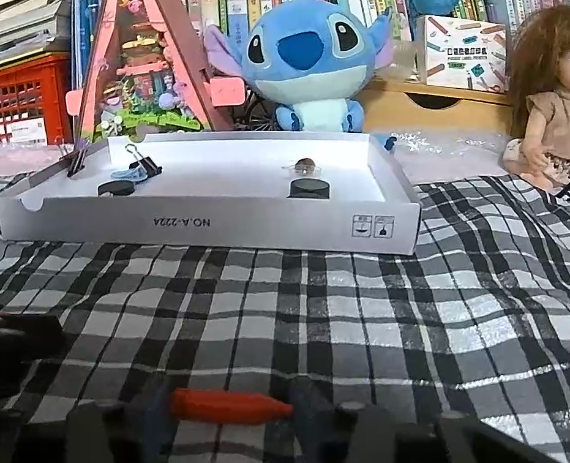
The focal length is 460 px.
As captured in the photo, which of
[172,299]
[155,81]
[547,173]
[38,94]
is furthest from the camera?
[38,94]

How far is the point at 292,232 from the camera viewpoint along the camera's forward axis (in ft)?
0.952

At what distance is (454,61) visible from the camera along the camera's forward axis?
22.00 inches

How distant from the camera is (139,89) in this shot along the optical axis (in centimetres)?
50.1

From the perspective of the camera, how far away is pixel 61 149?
571 mm

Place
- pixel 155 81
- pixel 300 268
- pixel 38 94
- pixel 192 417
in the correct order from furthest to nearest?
1. pixel 38 94
2. pixel 155 81
3. pixel 300 268
4. pixel 192 417

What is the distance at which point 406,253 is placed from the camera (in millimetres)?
291

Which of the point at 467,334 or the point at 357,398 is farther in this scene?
the point at 467,334

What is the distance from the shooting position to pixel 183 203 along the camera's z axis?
0.938 feet

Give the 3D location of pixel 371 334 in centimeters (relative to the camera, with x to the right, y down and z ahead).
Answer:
(4.2, 4.9, 21.5)

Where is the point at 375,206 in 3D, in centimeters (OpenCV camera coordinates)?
(5.6, -1.6, 28.3)

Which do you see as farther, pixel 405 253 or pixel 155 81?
pixel 155 81

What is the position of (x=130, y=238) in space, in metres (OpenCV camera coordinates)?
(-0.104, 0.004, 0.296)

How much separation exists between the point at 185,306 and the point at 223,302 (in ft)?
0.065

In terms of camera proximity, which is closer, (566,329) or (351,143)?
(566,329)

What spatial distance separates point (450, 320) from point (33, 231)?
0.930ft

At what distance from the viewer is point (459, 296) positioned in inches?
9.71

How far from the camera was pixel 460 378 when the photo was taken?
189mm

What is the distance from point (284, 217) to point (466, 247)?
0.416 ft

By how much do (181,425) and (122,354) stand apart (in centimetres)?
5.5

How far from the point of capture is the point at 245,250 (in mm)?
293

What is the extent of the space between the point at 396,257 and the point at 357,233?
3.1 centimetres

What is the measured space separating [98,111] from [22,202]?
251 millimetres
